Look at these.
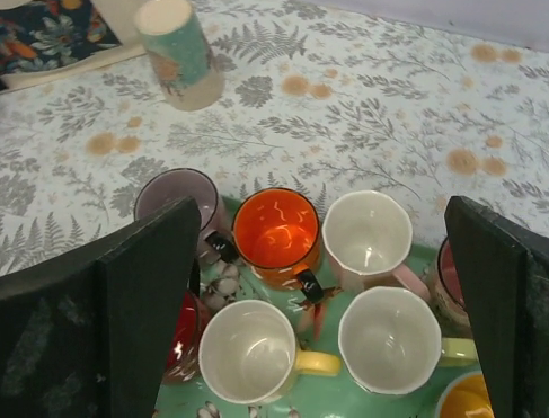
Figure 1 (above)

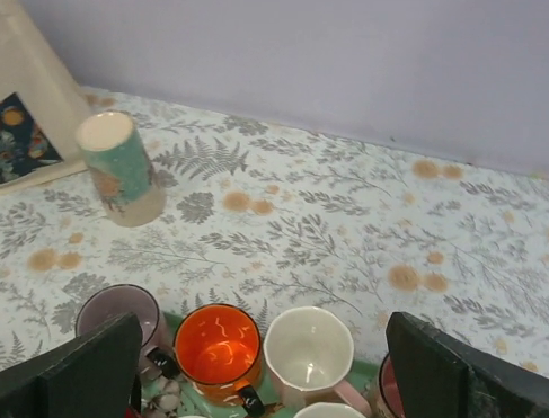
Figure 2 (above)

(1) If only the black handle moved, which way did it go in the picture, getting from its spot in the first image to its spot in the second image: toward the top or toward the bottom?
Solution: toward the bottom
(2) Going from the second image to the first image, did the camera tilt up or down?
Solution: down
